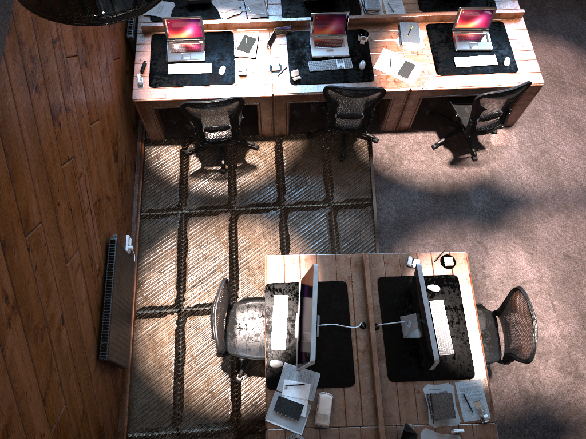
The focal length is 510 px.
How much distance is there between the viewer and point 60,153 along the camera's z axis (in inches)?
135

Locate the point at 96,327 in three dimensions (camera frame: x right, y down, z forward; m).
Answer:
(-1.53, 0.84, 3.95)

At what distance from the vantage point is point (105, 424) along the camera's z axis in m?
4.04

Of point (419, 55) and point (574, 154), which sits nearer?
point (419, 55)

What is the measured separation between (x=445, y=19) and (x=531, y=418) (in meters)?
4.03

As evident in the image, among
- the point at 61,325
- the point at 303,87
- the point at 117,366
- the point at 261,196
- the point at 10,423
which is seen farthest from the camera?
the point at 261,196

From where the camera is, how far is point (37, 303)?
117 inches

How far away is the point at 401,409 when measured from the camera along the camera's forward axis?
385cm

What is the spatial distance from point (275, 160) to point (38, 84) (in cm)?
279

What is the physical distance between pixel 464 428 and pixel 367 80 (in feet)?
10.7

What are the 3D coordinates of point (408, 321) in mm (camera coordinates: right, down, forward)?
(937, 826, 4103)

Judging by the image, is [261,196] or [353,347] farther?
[261,196]

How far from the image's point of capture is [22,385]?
2754 mm

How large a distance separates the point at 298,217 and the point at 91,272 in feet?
7.09

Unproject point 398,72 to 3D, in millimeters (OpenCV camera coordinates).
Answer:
(1057, -1478, 5109)

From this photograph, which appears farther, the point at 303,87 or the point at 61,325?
the point at 303,87

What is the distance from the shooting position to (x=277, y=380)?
3.91 meters

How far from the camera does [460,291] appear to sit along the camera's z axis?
4.22 m

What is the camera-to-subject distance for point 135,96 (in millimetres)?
4940

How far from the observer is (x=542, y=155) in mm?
5631

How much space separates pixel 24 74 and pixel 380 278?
2963 mm

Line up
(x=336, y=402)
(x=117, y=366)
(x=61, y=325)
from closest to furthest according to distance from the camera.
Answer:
(x=61, y=325) < (x=336, y=402) < (x=117, y=366)

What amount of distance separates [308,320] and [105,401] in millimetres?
1822
